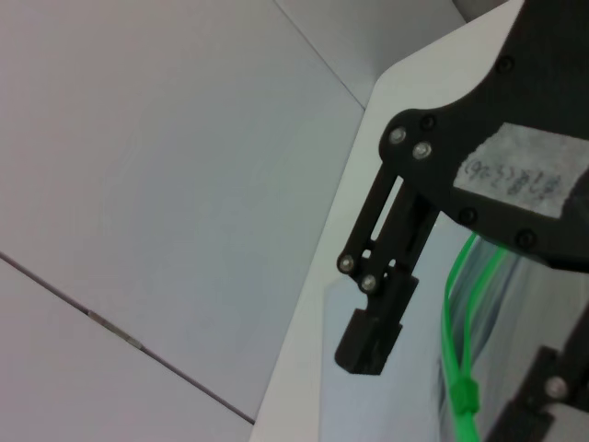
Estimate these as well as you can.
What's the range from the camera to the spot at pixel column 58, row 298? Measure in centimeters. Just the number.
37.5
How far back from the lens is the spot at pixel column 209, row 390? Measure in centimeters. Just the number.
43.9
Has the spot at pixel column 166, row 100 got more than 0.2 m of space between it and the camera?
yes
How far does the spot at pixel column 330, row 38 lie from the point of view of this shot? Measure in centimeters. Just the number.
69.1
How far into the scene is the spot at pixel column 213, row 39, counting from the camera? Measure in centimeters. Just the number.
53.9
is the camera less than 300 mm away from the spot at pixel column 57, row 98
no
